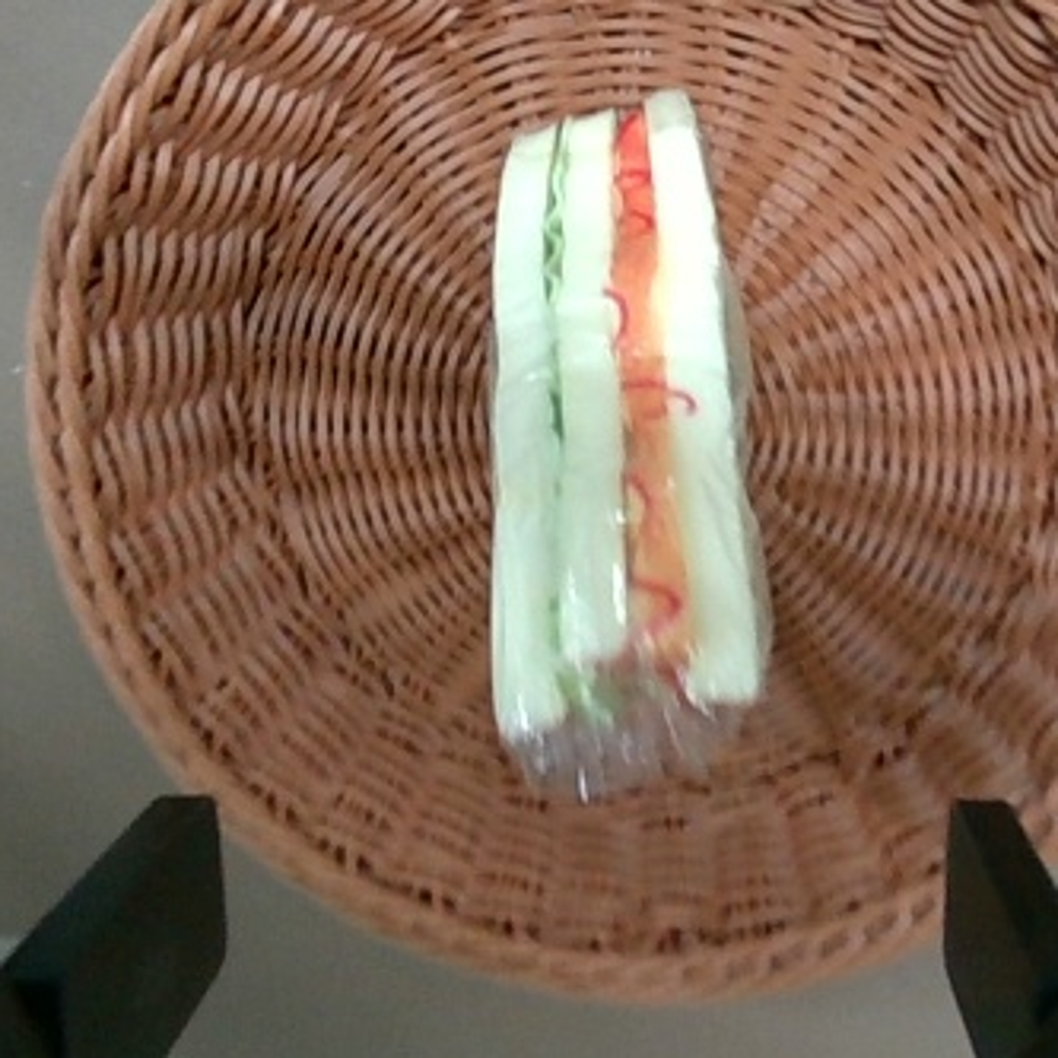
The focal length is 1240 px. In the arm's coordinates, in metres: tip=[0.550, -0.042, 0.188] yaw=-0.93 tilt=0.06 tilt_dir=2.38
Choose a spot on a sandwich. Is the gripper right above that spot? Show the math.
Sandwich: pixel (624, 424)
Going straight down, the gripper lands at: (640, 640)
Offset right in the picture ≈ -0.005 m
Offset up in the picture ≈ 0.037 m
Picture right, in the arm's axes = (cos(yaw), sin(yaw)) = (cos(-0.93), sin(-0.93)) = (0.598, -0.802)
Picture up, in the arm's axes = (-sin(yaw), cos(yaw)) = (0.802, 0.598)
Move = offset right · picture right + offset up · picture up = -0.005 · (0.598, -0.802) + 0.037 · (0.802, 0.598) = (0.027, 0.026) m
New position = tip + move = (0.550, -0.042) + (0.027, 0.026) = (0.577, -0.016) m
Length of the move = √(0.027² + 0.026²) = 0.037 m
Lined up (within 0.02 m)? 0.037 ≥ 0.02, so no
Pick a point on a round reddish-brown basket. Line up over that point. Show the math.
Round reddish-brown basket: pixel (999, 278)
Going straight down, the gripper lands at: (640, 640)
Offset right in the picture ≈ 0.084 m
Offset up in the picture ≈ 0.061 m
Picture right, in the arm's axes = (cos(yaw), sin(yaw)) = (cos(-0.93), sin(-0.93)) = (0.598, -0.802)
Picture up, in the arm's axes = (-sin(yaw), cos(yaw)) = (0.802, 0.598)
Move = offset right · picture right + offset up · picture up = 0.084 · (0.598, -0.802) + 0.061 · (0.802, 0.598) = (0.099, -0.031) m
New position = tip + move = (0.550, -0.042) + (0.099, -0.031) = (0.649, -0.073) m
Length of the move = √(0.099² + (-0.031)²) = 0.104 m
Lined up already (within 0.02 m)? 0.104 ≥ 0.02, so no
